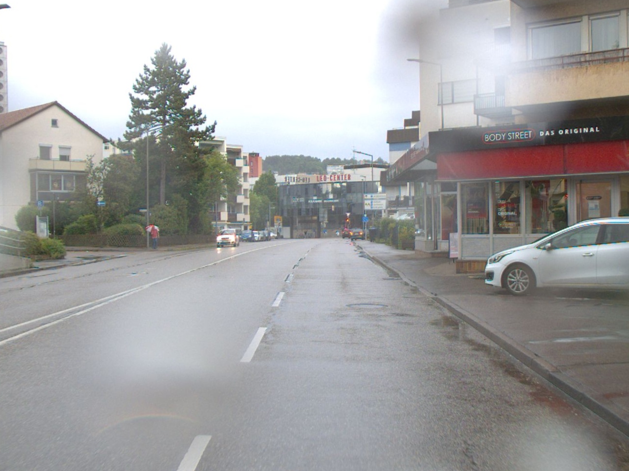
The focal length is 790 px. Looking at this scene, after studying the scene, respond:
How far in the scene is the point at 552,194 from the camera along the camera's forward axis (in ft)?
79.7

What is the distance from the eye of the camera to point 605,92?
19016mm

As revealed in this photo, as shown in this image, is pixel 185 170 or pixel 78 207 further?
pixel 185 170

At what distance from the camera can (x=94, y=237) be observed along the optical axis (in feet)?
186

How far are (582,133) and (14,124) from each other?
58.0 meters

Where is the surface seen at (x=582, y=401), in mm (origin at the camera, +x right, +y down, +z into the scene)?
(2306, 1368, 6735)

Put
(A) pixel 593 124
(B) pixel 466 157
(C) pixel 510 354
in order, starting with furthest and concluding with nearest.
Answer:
(B) pixel 466 157 → (A) pixel 593 124 → (C) pixel 510 354

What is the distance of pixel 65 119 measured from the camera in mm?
69657

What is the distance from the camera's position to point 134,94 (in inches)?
2714

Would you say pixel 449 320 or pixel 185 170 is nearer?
pixel 449 320

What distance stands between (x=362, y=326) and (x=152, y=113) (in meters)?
60.8

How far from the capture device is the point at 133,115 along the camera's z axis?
66.8 metres

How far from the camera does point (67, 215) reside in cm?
6302

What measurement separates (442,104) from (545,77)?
104ft

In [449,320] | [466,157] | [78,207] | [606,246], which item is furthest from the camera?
[78,207]

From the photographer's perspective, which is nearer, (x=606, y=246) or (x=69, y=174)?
(x=606, y=246)

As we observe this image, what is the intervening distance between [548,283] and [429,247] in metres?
17.2

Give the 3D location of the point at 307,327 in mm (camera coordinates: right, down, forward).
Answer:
(-110, 1312, 11898)

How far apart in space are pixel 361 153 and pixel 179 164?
19.1 metres

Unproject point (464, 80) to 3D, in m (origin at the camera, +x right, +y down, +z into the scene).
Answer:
(9.55, -9.44, 49.94)

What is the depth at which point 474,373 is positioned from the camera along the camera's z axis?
8118 mm

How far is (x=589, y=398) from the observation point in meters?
6.62

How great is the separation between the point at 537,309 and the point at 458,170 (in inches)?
346
